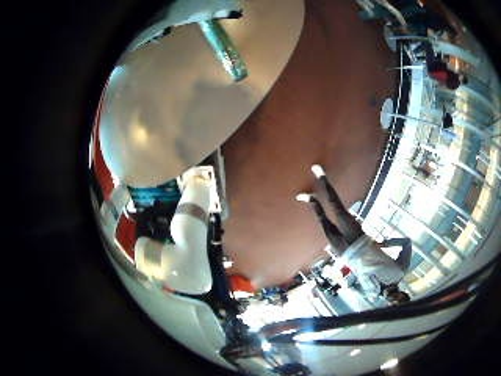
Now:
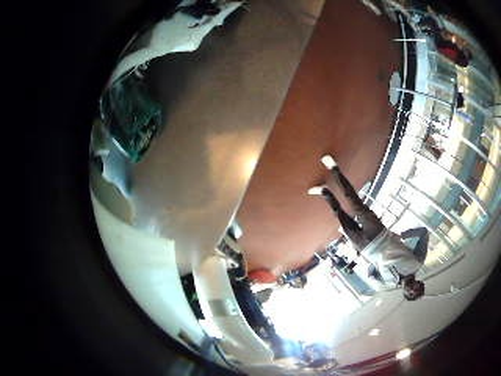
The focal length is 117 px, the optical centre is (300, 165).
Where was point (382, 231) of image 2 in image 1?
[362, 236]
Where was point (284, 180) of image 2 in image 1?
[275, 180]
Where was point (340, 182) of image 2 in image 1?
[326, 189]
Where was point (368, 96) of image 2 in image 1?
[359, 117]
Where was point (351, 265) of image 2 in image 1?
[335, 287]
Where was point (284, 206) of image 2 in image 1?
[272, 207]
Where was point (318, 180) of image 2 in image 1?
[306, 188]
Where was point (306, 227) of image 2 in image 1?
[291, 237]
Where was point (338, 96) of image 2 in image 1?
[331, 114]
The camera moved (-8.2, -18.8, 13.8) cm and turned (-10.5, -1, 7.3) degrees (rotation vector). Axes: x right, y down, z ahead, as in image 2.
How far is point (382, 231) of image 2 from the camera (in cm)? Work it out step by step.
Match in image 1: (362, 236)
Lens distortion: too large to triangulate
Depth ≈ 79.9 cm
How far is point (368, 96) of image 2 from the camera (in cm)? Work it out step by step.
Match in image 1: (359, 117)
Lens distortion: too large to triangulate
Depth ≈ 118.4 cm
